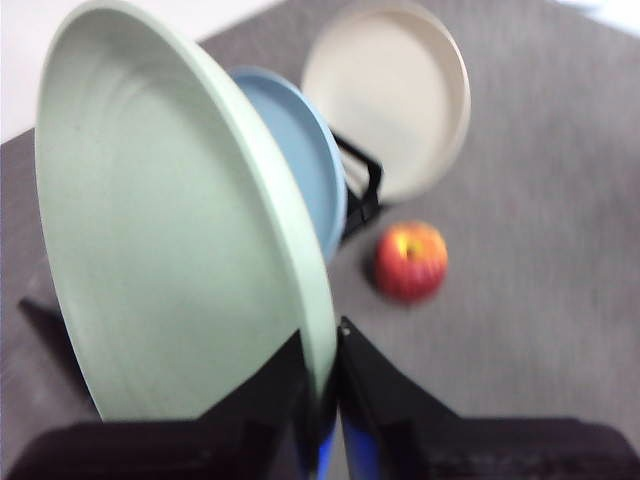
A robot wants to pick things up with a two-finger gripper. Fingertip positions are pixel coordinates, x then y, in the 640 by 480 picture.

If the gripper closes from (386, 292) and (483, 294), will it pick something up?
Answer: No

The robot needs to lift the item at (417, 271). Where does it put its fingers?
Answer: [[364, 258], [455, 279]]

